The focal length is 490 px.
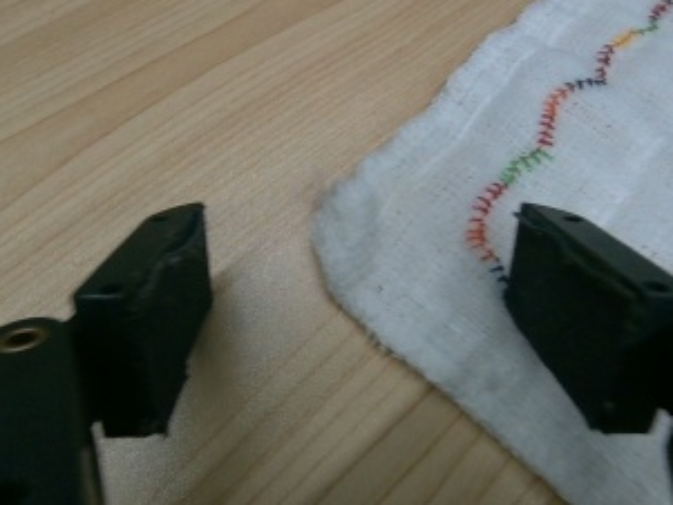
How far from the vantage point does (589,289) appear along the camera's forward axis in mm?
74

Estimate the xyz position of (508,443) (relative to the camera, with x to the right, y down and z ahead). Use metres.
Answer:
(0.033, 0.037, 0.094)

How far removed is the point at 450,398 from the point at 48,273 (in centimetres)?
9.0

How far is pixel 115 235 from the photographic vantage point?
0.360 ft

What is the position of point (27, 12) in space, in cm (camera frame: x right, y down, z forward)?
(-9.1, -7.1, 14.1)

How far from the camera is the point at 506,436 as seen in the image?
94mm

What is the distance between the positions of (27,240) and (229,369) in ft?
0.184

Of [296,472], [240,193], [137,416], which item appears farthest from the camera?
[240,193]

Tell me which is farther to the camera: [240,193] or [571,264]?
[240,193]

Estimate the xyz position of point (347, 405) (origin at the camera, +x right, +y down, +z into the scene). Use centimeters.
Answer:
(0.2, 3.0, 9.6)

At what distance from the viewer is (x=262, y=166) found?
120 millimetres

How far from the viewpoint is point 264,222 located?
0.113 m

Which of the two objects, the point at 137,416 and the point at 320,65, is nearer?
the point at 137,416

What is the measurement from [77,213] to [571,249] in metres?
0.104

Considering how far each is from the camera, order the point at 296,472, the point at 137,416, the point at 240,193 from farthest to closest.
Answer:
the point at 240,193
the point at 296,472
the point at 137,416

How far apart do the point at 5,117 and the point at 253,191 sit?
0.069 meters

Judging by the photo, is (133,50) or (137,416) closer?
(137,416)

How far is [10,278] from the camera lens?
0.341 ft

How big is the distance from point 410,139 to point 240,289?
5.8 cm

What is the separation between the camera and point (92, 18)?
0.462 ft

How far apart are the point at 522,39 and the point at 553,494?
12.3 cm

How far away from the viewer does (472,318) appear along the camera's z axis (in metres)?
0.105

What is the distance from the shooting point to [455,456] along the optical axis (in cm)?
9.2
